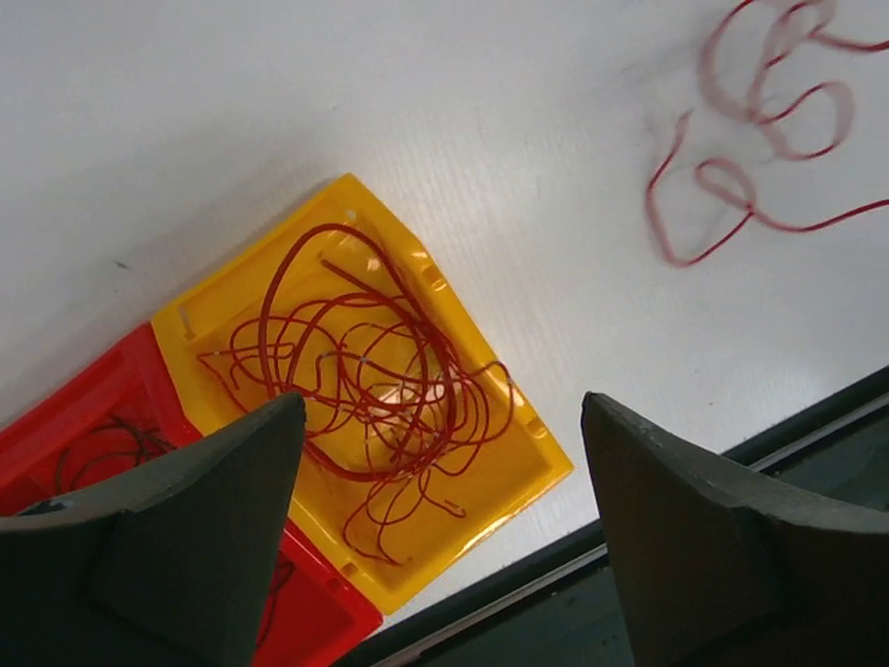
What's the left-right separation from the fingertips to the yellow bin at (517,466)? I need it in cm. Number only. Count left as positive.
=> -3.7
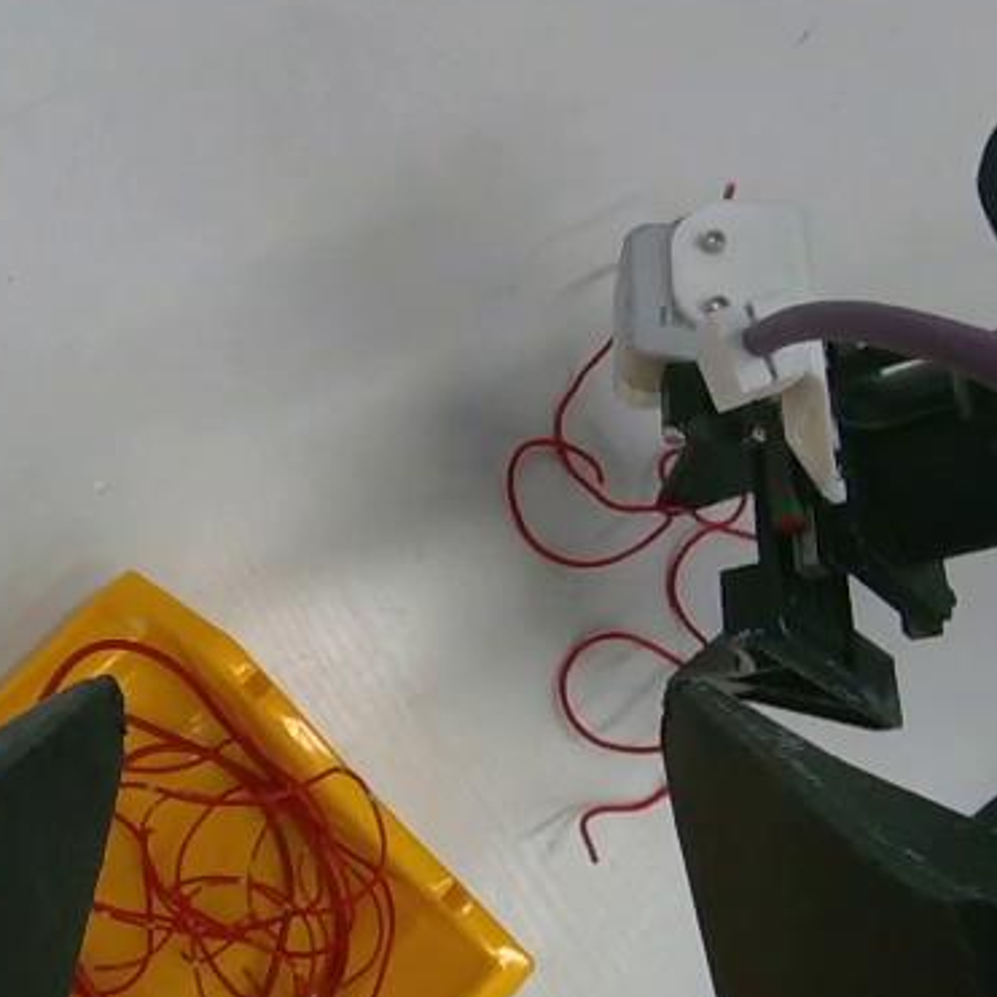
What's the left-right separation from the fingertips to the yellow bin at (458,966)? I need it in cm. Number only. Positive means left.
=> -1.9
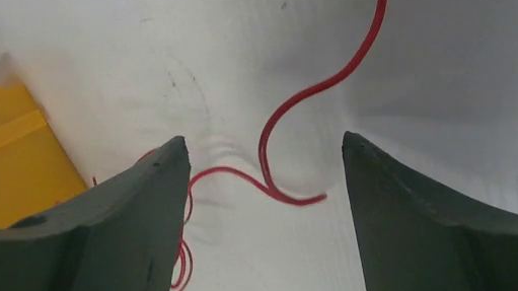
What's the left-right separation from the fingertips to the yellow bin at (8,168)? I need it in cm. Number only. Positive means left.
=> +19.2
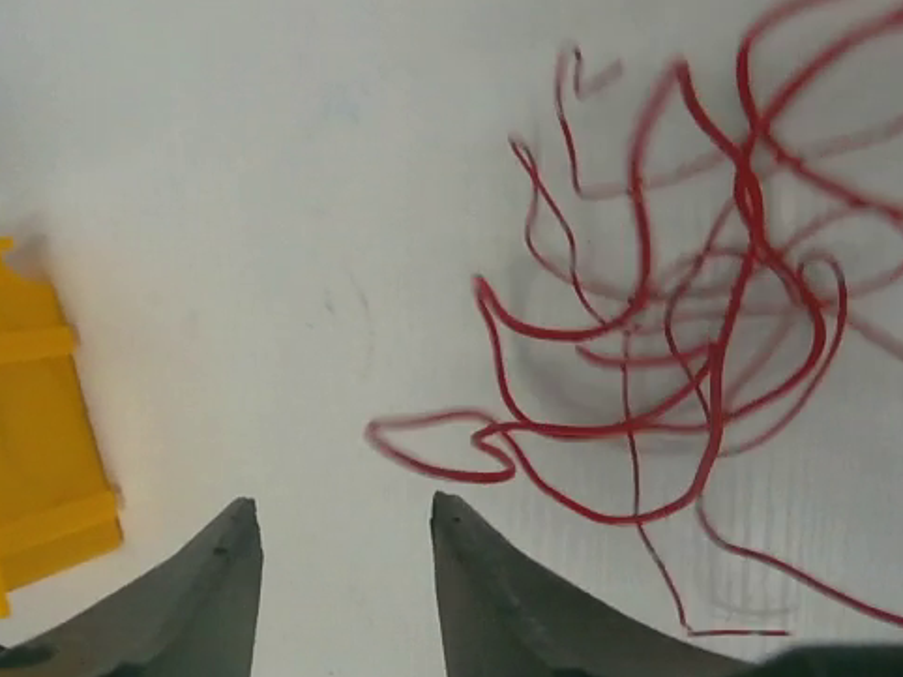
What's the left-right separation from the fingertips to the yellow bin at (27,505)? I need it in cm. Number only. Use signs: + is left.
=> +15.6
